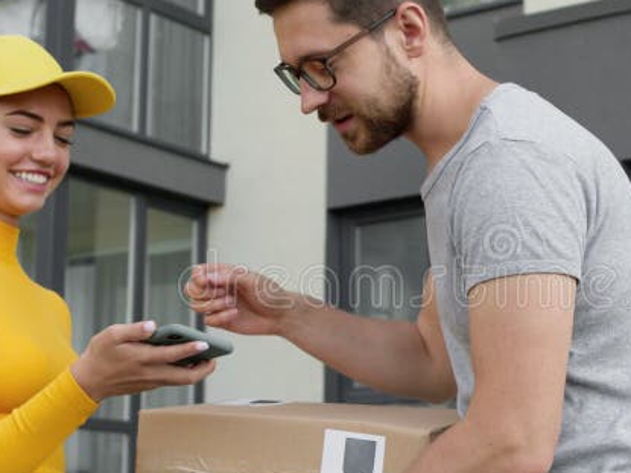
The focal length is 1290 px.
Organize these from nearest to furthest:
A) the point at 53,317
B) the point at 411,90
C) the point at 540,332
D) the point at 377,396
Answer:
1. the point at 540,332
2. the point at 411,90
3. the point at 53,317
4. the point at 377,396

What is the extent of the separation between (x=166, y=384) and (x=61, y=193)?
19.8 ft

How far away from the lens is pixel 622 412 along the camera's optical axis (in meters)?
1.52

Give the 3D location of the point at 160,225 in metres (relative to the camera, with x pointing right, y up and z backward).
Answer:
(-1.01, 0.07, -8.53)

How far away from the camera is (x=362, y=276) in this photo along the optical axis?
7973 millimetres

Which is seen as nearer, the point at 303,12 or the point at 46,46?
the point at 303,12

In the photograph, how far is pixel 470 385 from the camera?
163 centimetres

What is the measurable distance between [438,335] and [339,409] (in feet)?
0.97

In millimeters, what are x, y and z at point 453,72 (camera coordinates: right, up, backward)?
(183, 217, -1706)

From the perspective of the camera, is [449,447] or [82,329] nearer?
[449,447]

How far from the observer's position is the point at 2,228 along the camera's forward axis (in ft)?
7.14

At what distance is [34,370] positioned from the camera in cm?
200

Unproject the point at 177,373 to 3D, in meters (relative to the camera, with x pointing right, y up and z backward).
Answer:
(-0.19, -0.19, -1.80)

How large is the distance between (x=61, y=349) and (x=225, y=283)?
11.4 inches

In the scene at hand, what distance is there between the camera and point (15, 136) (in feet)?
7.02

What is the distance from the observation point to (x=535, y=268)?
142cm

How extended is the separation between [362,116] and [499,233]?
0.32m

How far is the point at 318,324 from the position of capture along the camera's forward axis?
7.04ft

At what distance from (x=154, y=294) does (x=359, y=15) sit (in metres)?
6.98

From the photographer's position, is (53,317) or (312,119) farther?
(312,119)

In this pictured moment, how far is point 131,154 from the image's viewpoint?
8098 mm

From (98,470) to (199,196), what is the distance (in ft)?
6.02

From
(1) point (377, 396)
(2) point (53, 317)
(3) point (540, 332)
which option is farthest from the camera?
(1) point (377, 396)
